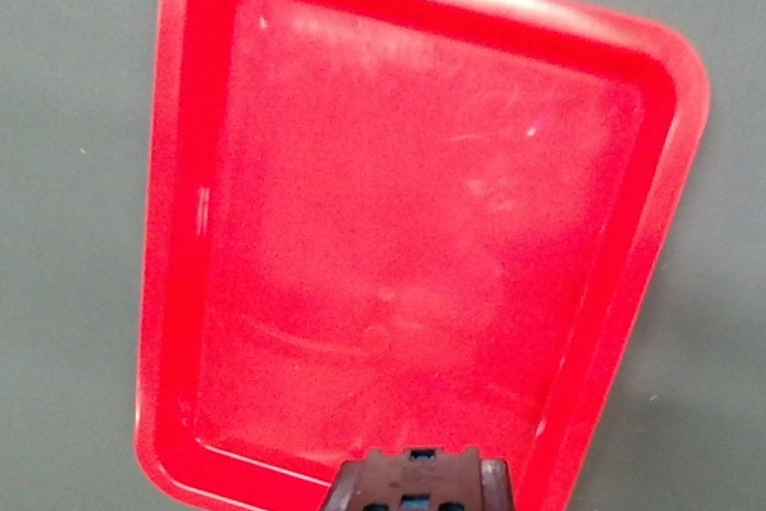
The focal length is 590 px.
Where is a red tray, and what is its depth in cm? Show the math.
Position in the image: (418, 171)
Opposite edges: (148, 199), (633, 315)
Size in the image = sqrt((633 - 148)^2 + (315 - 199)^2) = 499 px
Real size ≈ 26.7 cm
Depth = focal length * real size / size in the image = 590 * 26.7 / 499 = 31.6 cm
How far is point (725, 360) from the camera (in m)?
0.330
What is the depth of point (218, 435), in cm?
38.9
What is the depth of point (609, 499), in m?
0.366
